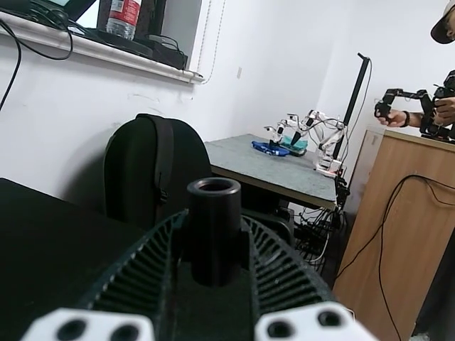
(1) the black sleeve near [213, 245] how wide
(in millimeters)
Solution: 20 mm
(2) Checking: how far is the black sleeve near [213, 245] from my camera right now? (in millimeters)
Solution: 117 mm
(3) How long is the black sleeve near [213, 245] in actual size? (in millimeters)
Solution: 41 mm
